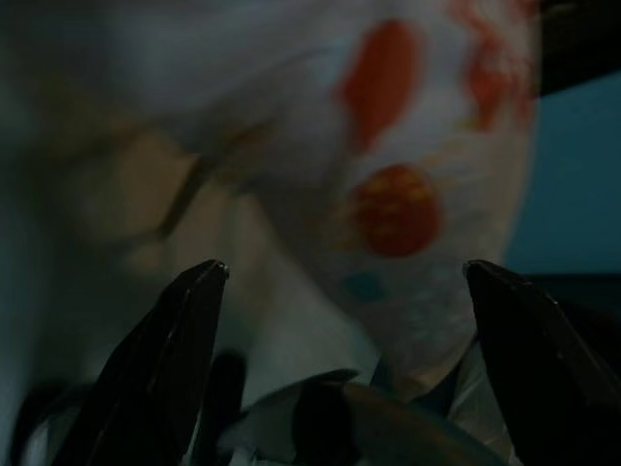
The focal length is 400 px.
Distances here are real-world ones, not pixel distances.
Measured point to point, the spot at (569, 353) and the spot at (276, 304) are 763 mm apart.
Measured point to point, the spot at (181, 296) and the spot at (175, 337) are 11 mm apart.
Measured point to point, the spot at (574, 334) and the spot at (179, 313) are 77 mm apart.
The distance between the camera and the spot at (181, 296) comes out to 87 mm.
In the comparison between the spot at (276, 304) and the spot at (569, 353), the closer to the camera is the spot at (569, 353).
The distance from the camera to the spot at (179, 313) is 83 mm.
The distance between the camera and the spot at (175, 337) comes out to 78 mm.
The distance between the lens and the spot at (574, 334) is 76 mm.
